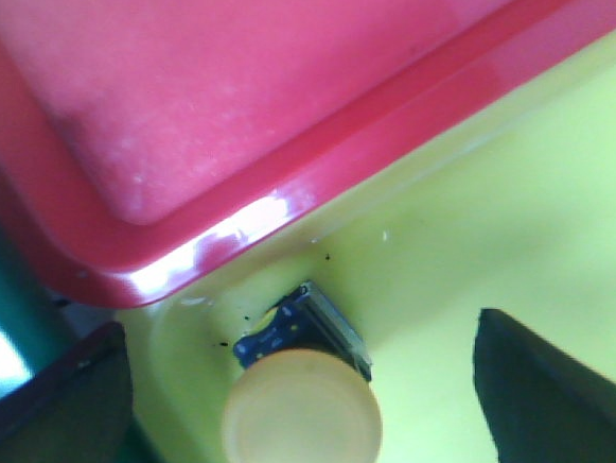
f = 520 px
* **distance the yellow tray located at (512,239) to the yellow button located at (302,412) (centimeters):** 10.9
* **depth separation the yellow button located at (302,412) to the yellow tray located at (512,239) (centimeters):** 6.8
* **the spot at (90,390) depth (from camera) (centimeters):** 9.5
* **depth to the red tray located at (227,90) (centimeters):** 18.3
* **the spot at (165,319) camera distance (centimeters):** 17.7
